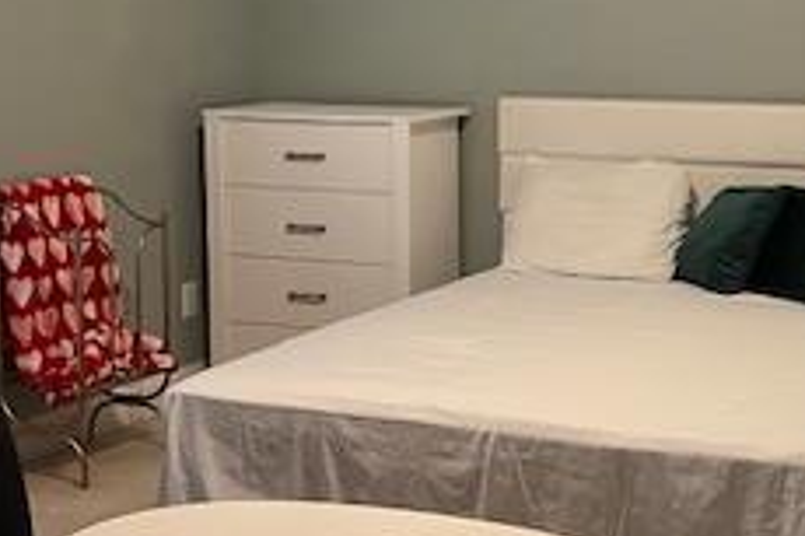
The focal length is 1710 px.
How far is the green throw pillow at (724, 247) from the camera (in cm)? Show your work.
Edges: (748, 186), (705, 290)
Real size ≈ 31.2 cm
Size in pixels = √((748 − 705)² + (290 − 186)²) = 113 px
Depth = focal length × real size / size in pixels = 1710 × 31.2 / 113 = 472.1 cm
